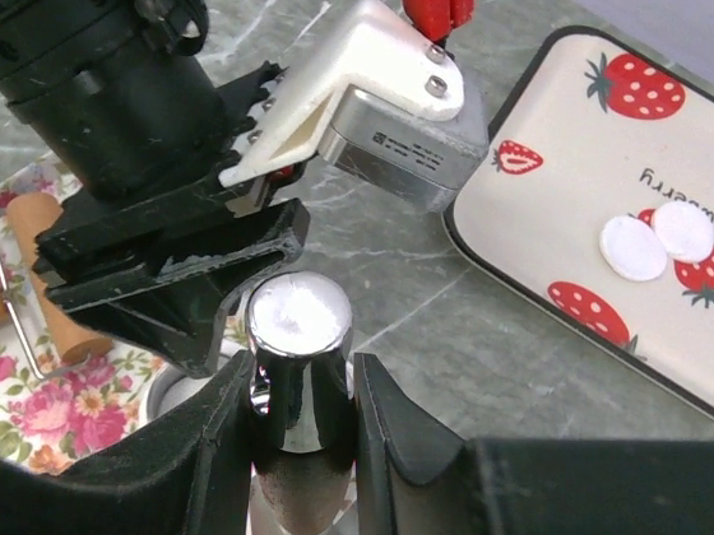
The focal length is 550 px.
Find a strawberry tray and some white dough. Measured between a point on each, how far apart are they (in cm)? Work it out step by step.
Strawberry tray: at (620, 143), depth ≈ 45.2 cm
White dough: at (630, 247), depth ≈ 41.2 cm
Gap in the image plane ≈ 9.1 cm
Depth gap = 45.2 - 41.2 = 4.0 cm
Distance = sqrt(gap in the image plane^2 + depth gap^2) = sqrt(9.1^2 + 4.0^2) = 9.9 cm
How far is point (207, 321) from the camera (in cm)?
22.0
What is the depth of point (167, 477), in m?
0.067
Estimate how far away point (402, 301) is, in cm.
38.0
